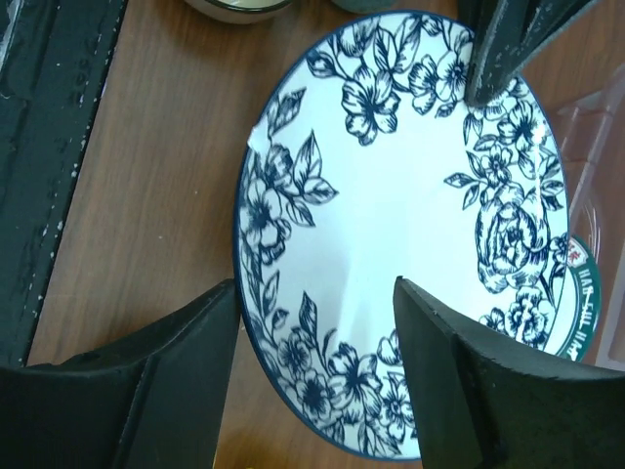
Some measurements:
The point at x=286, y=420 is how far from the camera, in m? It's 0.383 metres away.
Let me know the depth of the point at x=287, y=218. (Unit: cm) 15.5 centimetres, roughly.
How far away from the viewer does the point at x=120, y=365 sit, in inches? Approximately 2.6 inches.
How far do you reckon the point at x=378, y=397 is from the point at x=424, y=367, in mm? I'd say 82 millimetres.
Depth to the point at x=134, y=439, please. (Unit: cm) Approximately 6.6 centimetres.
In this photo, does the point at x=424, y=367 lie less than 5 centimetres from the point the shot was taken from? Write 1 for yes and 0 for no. 0
